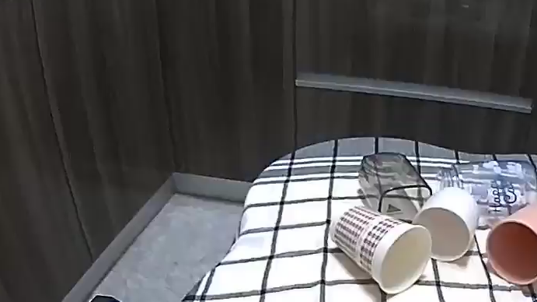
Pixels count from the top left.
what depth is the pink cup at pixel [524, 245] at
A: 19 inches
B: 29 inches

A

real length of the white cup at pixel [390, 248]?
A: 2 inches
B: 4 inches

B

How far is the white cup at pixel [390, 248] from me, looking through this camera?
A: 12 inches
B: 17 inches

B

